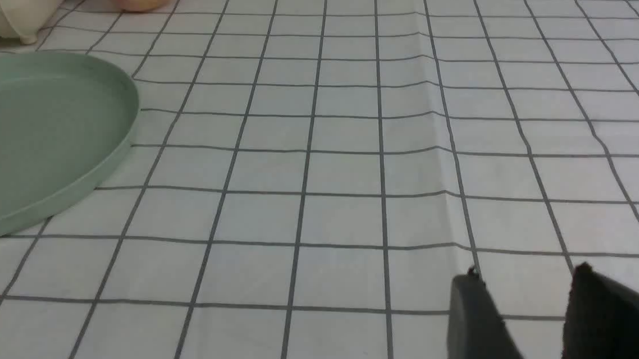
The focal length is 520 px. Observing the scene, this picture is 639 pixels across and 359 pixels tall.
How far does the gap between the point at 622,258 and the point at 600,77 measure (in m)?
0.18

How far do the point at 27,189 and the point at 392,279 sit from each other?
225 millimetres

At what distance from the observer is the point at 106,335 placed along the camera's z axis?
0.829ft

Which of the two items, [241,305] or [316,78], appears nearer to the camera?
[241,305]

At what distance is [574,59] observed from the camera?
16.26 inches

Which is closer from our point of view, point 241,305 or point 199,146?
point 241,305

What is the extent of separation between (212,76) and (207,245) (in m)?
0.17

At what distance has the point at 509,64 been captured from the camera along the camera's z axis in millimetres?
412

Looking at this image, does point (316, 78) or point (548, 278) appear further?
point (316, 78)

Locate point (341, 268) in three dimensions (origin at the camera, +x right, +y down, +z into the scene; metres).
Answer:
(0.012, 0.048, 0.276)

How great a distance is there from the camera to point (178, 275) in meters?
0.28

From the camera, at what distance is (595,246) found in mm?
279

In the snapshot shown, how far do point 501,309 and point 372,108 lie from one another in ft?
0.58

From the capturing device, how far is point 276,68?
1.383 ft

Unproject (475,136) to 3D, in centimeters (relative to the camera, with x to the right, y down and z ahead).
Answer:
(10.5, -2.9, 35.1)

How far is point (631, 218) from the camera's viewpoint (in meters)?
0.29

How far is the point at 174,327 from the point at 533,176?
0.742ft

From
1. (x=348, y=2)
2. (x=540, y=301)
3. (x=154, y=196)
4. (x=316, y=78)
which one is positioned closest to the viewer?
(x=540, y=301)

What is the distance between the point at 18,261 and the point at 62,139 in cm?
9.6

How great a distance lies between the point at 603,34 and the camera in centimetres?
43.9

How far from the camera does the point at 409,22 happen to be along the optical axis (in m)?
0.47

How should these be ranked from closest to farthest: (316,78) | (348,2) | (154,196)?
(154,196) → (316,78) → (348,2)

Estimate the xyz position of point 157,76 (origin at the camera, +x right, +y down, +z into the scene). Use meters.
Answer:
(-0.128, -0.082, 0.414)
